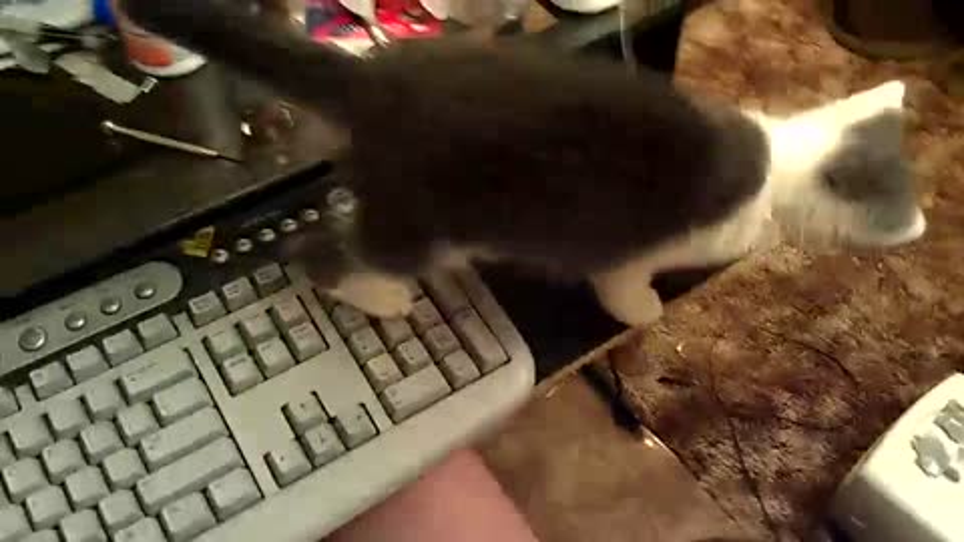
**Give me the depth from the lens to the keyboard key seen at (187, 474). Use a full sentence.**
The picture puts the keyboard key seen at (187, 474) at a depth of 913 mm.

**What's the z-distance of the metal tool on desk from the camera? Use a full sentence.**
The metal tool on desk lies at roughly 1043 mm from the camera.

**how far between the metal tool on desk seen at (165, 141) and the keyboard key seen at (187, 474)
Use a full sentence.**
The keyboard key seen at (187, 474) lies at a distance from the metal tool on desk seen at (165, 141) of about 218 mm.

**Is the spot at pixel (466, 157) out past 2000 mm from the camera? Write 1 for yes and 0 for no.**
0

